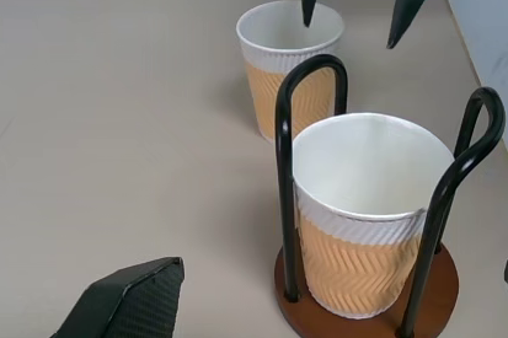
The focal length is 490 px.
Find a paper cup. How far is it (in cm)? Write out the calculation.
Position in the image: (368, 170)
Edges: (316, 300), (386, 116)
Size in pixels = √((386 - 316)² + (300 - 116)²) = 197 px
Actual size ≈ 10.0 cm
Distance from the camera = focal length × actual size / size in pixels = 490 × 10.0 / 197 = 24.9 cm
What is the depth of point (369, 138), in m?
0.242
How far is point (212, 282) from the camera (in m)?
0.290
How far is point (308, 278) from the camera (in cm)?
25.6
